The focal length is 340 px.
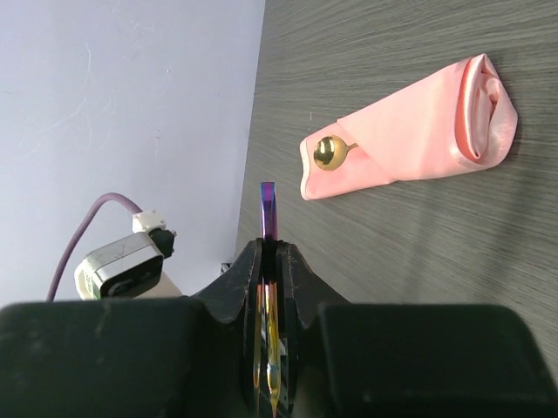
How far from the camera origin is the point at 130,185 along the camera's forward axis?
0.695 m

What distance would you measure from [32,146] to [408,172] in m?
0.647

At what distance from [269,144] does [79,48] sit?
0.375 m

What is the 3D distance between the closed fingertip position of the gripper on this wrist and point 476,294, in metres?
0.180

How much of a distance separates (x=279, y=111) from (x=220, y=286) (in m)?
0.500

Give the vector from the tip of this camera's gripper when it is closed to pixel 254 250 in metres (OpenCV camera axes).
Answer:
(-0.007, -0.002, -0.021)

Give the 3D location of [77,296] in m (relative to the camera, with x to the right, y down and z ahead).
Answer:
(-0.428, 0.186, 0.713)

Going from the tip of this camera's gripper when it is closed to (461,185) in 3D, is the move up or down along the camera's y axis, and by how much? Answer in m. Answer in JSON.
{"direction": "up", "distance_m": 0.036}

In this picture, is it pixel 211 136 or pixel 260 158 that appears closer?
pixel 260 158

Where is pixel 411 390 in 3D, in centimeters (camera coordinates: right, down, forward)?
(1.1, 1.5, 2.8)

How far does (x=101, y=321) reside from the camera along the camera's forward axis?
1.27 inches

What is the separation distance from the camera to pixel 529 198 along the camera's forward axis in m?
0.215

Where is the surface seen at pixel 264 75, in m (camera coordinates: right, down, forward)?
(-0.029, -0.244, 0.622)

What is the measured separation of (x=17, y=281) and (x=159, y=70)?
0.501m

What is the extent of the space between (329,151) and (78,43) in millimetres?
509

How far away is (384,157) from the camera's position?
1.005 ft

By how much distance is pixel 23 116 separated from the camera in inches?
23.26

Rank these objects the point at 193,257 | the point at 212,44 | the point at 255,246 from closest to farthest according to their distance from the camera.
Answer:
the point at 255,246
the point at 212,44
the point at 193,257

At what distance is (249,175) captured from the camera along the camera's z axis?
682 millimetres

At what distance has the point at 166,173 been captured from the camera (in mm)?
716

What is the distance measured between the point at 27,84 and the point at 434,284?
0.693 m

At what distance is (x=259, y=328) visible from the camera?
0.107 meters

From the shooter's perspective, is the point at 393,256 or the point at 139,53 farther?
the point at 139,53

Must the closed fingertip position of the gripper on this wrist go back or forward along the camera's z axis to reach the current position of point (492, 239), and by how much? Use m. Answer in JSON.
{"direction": "forward", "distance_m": 0.087}

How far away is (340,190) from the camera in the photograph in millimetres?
383

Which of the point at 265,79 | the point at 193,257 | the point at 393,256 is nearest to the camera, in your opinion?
the point at 393,256

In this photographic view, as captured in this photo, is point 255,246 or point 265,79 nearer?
point 255,246
